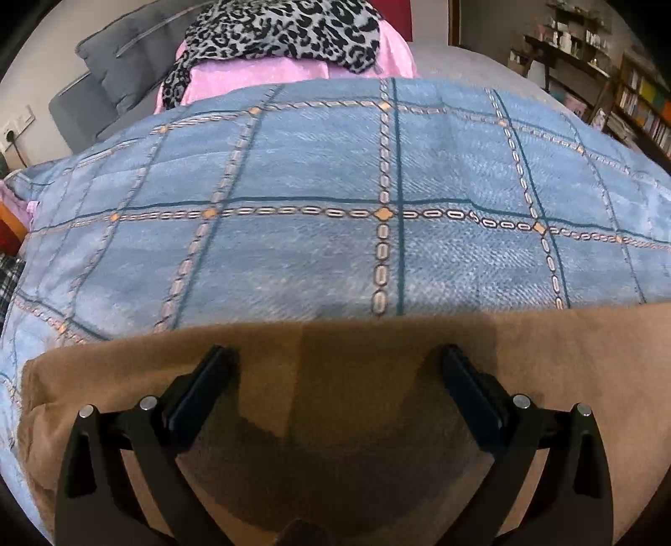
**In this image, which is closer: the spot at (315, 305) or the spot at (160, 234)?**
The spot at (315, 305) is closest.

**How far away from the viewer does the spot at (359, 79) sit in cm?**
Close to 22.7 cm.

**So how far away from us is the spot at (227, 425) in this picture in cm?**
10.5 cm from the camera.

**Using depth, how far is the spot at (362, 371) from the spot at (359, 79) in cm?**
It comes to 29.0 cm.

